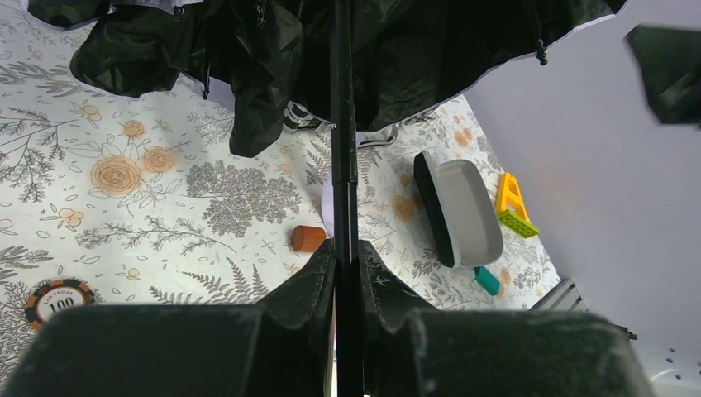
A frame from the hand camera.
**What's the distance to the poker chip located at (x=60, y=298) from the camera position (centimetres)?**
Roughly 26.6 cm from the viewpoint.

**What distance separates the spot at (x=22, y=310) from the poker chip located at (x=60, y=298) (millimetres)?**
About 21 mm.

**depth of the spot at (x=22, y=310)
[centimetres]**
Approximately 25.2 cm.

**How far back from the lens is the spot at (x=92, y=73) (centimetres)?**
It's roughly 20.0 cm from the lens.

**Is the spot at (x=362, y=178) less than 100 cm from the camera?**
yep

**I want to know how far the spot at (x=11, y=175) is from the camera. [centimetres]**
28.1 cm from the camera.

